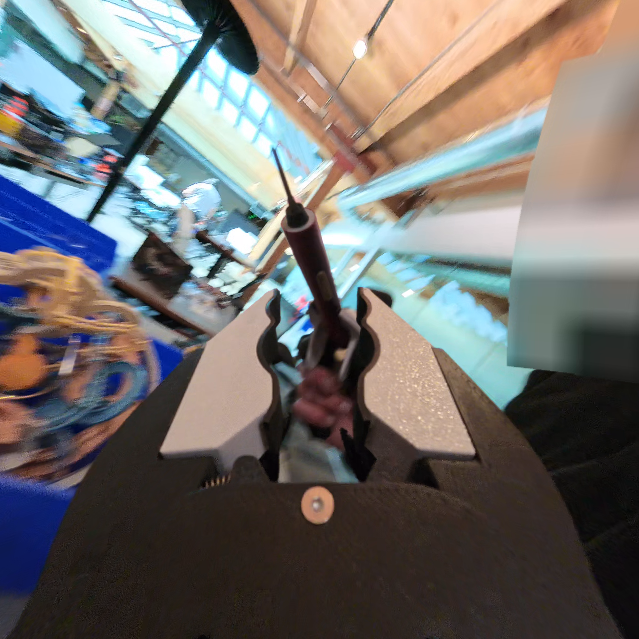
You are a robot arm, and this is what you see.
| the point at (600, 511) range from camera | 19.9 centimetres |
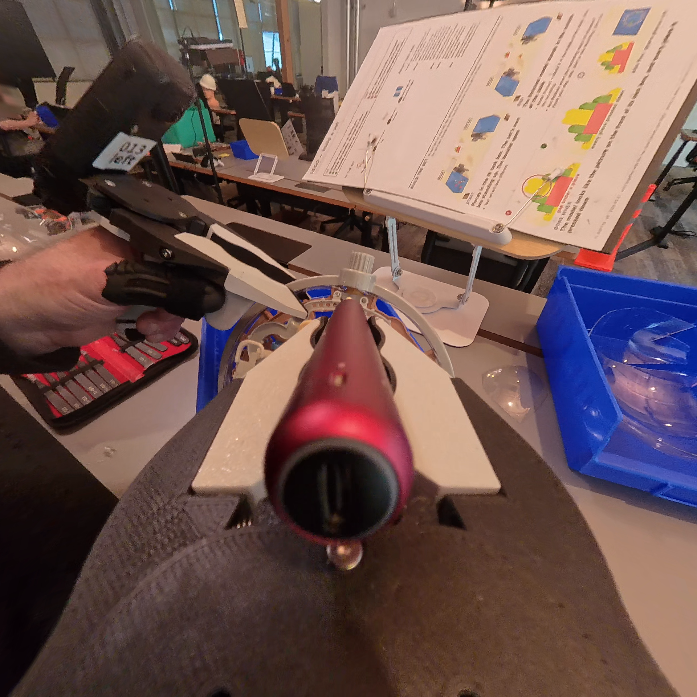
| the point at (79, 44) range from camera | 466.5 centimetres |
